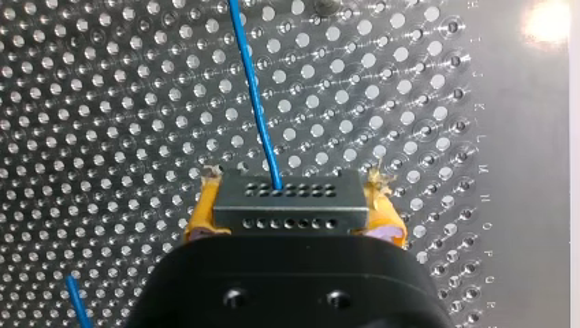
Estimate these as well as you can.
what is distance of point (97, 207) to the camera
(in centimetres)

Approx. 34.8 centimetres.

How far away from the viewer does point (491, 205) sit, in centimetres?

Approx. 30.2 centimetres.

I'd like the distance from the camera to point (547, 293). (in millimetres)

Approx. 313 millimetres.

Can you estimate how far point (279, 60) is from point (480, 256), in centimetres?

Approx. 21.1 centimetres.

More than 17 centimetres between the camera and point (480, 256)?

Yes.

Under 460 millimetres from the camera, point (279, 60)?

Yes.

